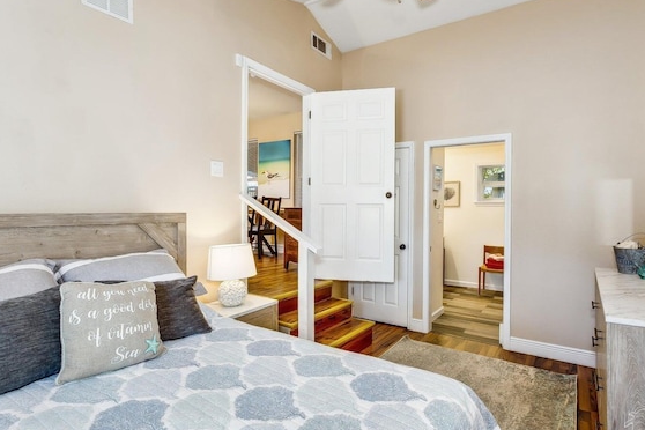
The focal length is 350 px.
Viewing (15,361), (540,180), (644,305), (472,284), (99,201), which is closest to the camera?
(15,361)

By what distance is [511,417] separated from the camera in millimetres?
2201

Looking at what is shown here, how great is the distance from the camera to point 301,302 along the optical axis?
8.42 ft

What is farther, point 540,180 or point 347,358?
point 540,180

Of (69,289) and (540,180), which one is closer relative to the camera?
(69,289)

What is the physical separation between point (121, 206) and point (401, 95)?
9.58 ft

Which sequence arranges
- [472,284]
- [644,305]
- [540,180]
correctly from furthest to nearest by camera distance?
[472,284]
[540,180]
[644,305]

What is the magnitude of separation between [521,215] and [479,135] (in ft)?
2.81

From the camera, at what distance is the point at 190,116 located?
8.51 feet

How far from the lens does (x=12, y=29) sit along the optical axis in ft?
6.01

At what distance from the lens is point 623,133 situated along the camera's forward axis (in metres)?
2.71

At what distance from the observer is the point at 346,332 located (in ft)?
10.3

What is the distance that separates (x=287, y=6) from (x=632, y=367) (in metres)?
3.68

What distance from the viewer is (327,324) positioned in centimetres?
328

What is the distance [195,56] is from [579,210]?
3306mm

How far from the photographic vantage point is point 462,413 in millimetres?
1139

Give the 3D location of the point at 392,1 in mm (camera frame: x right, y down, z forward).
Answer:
(683, -2063, 3392)

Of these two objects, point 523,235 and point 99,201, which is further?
point 523,235

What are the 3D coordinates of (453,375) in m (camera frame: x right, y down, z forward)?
(1.05, 1.28, 2.77)

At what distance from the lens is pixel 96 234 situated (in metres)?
2.09

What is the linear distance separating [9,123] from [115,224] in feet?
2.24

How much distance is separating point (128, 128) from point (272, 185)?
13.0ft

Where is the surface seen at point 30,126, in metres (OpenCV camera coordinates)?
(-1.49, -0.45, 1.90)
